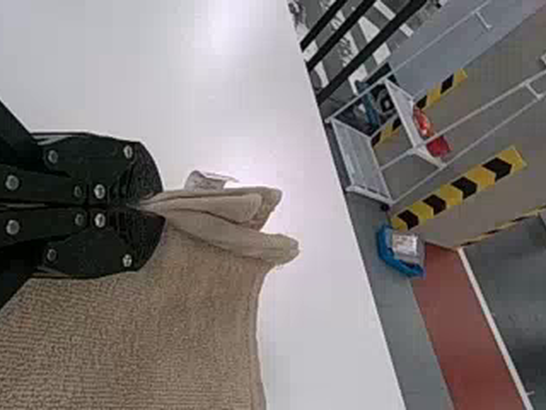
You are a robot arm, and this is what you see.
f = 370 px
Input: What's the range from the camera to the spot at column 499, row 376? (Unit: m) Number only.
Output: 2.238
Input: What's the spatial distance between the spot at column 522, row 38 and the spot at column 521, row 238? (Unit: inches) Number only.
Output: 117.3
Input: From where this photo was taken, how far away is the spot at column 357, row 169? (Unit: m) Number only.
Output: 2.215
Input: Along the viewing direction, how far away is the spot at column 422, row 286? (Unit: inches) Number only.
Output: 86.9
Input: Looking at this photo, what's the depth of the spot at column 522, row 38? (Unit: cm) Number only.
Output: 187.0
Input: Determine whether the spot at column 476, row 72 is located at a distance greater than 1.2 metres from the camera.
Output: Yes.
